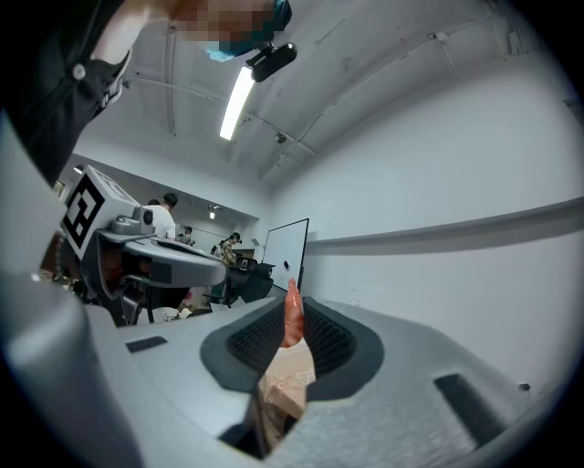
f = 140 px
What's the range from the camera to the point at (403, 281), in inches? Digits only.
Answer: 32.7
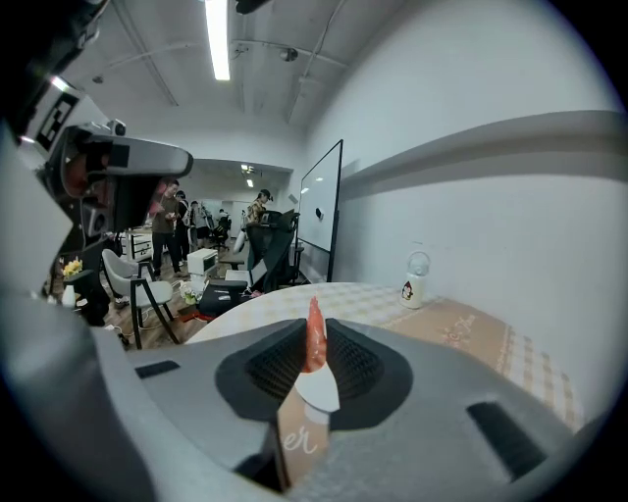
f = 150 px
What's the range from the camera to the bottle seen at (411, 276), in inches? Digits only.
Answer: 18.6
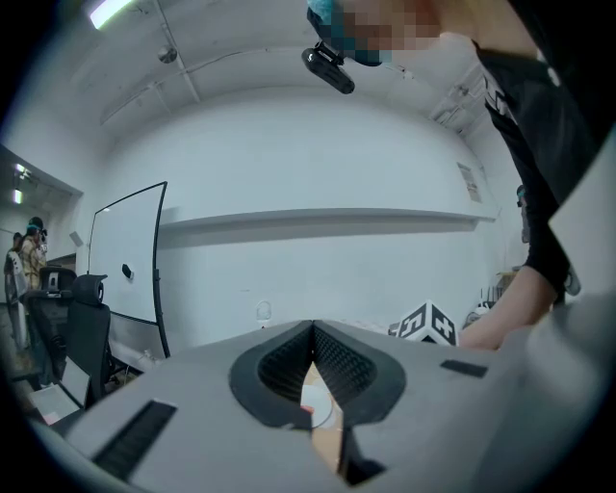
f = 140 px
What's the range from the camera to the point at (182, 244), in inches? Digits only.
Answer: 35.5
